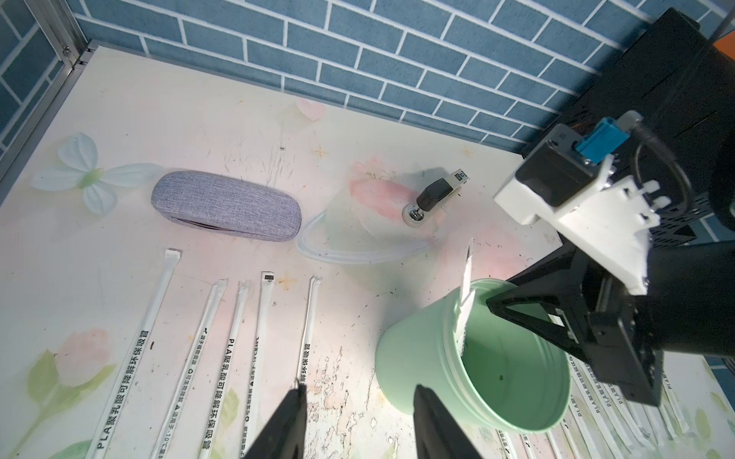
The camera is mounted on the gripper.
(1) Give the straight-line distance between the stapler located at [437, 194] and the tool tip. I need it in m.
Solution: 0.331
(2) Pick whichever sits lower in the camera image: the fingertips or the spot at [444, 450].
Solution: the spot at [444, 450]
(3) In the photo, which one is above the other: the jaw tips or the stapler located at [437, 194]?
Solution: the stapler located at [437, 194]
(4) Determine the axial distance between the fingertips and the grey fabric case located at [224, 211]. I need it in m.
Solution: 0.217
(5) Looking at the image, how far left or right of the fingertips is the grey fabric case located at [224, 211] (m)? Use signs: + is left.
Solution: +0.153
